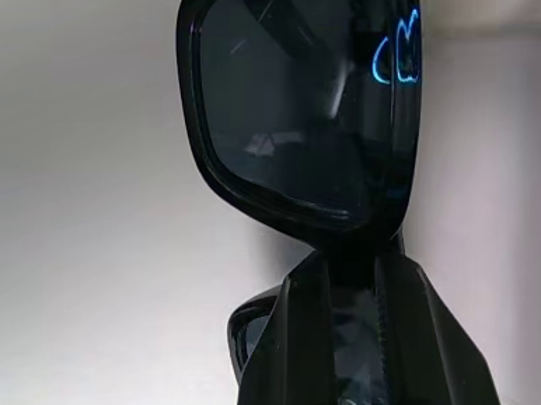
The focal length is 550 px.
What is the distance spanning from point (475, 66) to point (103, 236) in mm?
140

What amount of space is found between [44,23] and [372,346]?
125 mm

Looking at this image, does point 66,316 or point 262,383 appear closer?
point 262,383

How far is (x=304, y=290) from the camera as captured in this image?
0.375 feet

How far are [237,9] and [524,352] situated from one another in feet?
0.644

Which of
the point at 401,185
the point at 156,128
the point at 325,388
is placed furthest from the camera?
the point at 156,128

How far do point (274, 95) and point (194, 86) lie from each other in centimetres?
1.9

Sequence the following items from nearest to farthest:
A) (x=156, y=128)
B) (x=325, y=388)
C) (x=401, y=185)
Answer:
(x=325, y=388)
(x=401, y=185)
(x=156, y=128)

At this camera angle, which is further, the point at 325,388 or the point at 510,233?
the point at 510,233

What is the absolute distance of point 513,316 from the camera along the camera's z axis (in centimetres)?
22.7

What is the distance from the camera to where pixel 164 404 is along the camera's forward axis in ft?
0.649

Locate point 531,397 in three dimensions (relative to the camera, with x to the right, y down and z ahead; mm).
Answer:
(122, 91, 242)

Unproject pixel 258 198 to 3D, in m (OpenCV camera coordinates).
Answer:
(-0.003, -0.001, 0.134)

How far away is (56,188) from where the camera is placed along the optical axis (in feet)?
0.565

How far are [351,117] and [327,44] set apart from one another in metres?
0.017

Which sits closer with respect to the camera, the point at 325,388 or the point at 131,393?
the point at 325,388

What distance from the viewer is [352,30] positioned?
0.120 meters

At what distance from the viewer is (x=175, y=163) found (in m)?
0.178

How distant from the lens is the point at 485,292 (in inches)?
8.66

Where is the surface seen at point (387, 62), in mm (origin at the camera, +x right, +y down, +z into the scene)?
(26, -30, 121)

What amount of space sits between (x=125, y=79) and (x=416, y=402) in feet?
0.421

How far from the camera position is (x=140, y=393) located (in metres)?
0.195

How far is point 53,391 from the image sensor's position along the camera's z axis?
0.614ft
